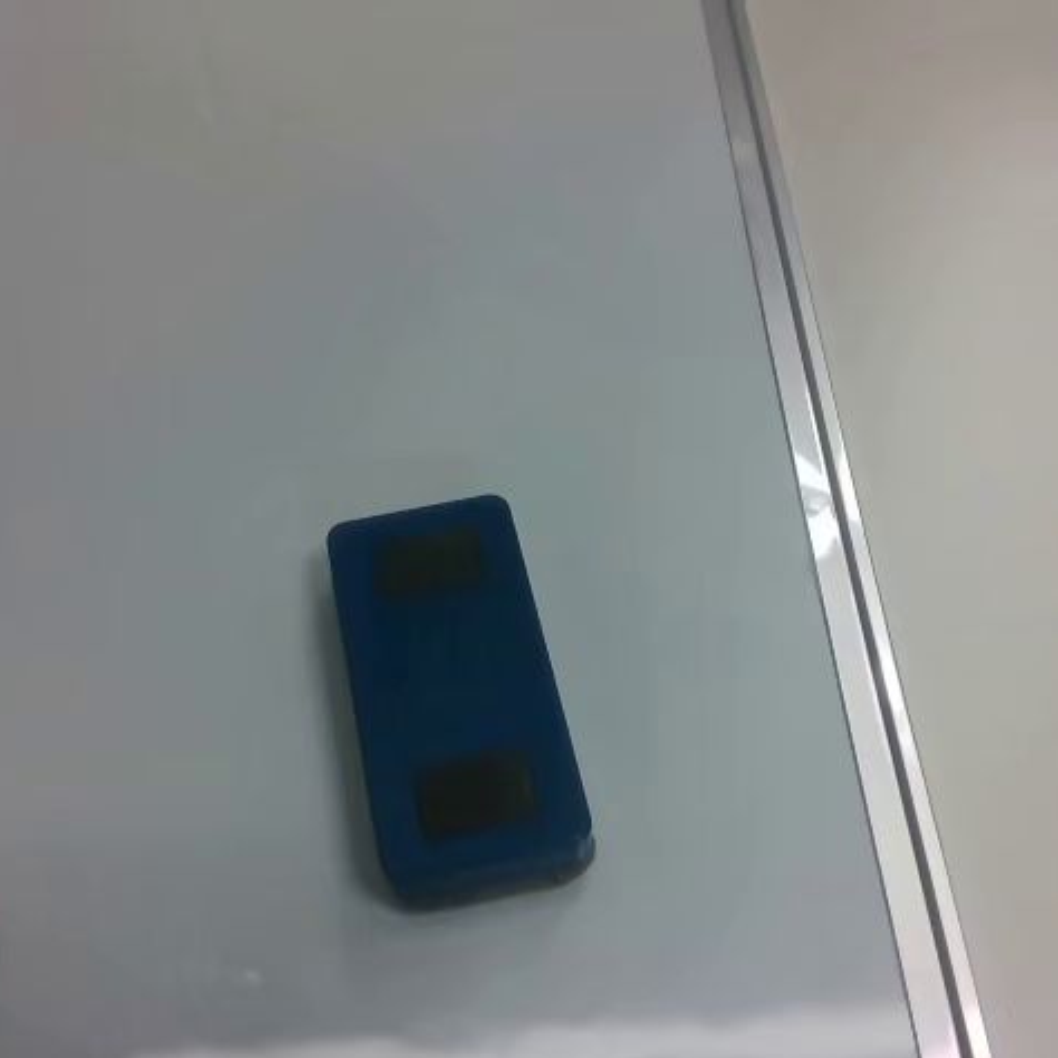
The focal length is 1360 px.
- measured distance the eraser at column 454, row 699 to the whiteboard at column 206, row 293 (inches): 7.6
- length (the eraser) (inches): 4.5
- which farther the eraser or the whiteboard: whiteboard
- the eraser est. width (inches): 2.1
